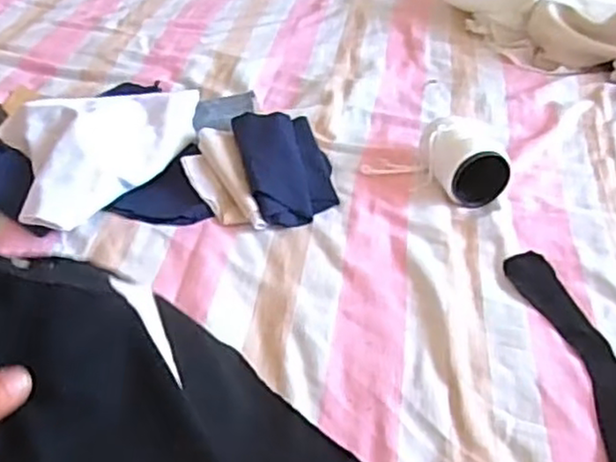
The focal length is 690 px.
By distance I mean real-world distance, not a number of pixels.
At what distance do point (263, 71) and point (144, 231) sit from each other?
353 mm

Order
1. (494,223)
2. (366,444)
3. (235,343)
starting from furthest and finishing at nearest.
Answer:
(494,223), (235,343), (366,444)

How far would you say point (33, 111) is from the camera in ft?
2.287

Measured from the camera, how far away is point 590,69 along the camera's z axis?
94.6 cm

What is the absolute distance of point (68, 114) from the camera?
0.689 metres

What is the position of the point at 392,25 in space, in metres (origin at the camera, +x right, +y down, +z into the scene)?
(0.130, -0.315, 1.057)

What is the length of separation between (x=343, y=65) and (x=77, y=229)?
45.8 cm

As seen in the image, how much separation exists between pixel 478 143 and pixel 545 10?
36.6cm

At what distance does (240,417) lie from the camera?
0.449m

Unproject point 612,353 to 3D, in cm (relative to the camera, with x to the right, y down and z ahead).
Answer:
(24.0, 9.7, 55.7)

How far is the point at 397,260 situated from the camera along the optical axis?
2.093 ft

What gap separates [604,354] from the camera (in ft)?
1.827

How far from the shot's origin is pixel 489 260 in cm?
64.7

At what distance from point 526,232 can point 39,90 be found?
0.598m

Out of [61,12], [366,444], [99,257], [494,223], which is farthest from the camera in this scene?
[61,12]

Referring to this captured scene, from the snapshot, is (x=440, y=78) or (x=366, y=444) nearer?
(x=366, y=444)

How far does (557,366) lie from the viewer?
21.39 inches

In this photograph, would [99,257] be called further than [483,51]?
No

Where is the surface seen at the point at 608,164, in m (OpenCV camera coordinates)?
(0.335, -0.075, 0.777)

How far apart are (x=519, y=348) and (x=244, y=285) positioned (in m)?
0.233

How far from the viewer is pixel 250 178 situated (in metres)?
0.682

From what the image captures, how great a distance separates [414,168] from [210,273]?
258mm
